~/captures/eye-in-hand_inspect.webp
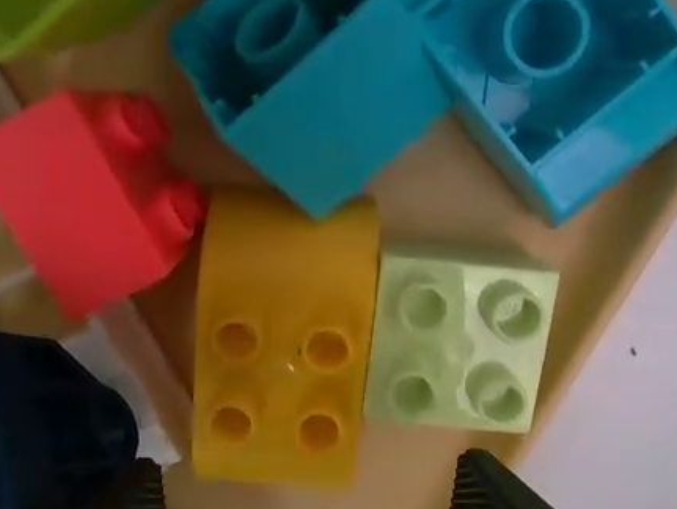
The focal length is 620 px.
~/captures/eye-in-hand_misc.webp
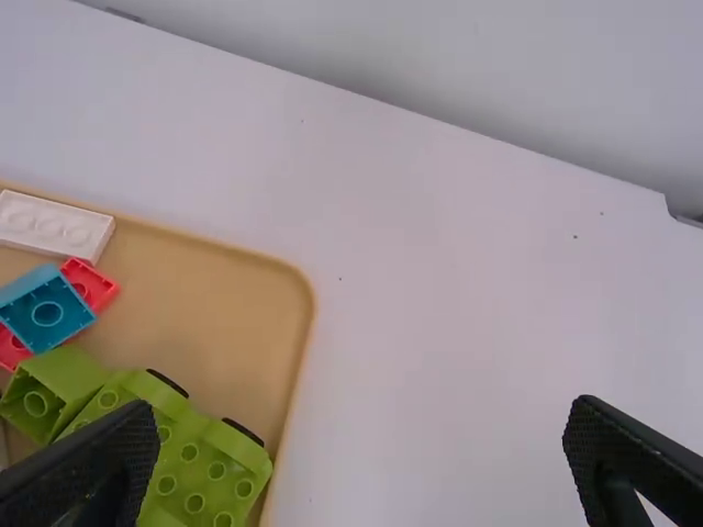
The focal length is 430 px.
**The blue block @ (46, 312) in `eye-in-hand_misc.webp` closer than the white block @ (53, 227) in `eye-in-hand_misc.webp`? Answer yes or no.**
yes

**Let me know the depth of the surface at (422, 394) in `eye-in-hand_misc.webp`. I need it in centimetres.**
Its depth is about 27.6 cm.

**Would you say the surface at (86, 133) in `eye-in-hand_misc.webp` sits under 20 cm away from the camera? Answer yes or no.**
no

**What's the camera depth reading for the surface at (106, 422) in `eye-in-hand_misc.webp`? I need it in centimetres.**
I'd estimate 7.9 cm.

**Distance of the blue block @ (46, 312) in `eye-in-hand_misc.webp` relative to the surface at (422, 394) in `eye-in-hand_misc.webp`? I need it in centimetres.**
About 21.6 cm.

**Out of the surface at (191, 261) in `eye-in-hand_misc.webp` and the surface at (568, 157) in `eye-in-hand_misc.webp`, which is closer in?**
The surface at (191, 261) in `eye-in-hand_misc.webp` is in front.

